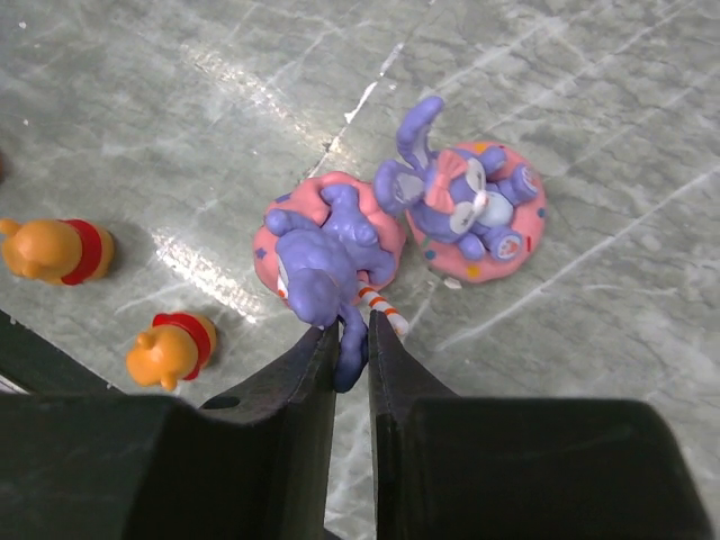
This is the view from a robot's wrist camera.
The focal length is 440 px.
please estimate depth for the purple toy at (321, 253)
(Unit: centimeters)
Approximately 15.2cm.
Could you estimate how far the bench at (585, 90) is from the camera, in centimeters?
Approximately 20.9cm.
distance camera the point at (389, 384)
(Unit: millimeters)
Approximately 84mm.
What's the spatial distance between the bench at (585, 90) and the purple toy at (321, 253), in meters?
Approximately 0.154m.
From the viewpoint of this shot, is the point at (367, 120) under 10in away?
Yes.
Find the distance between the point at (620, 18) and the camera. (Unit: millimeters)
Approximately 208mm.
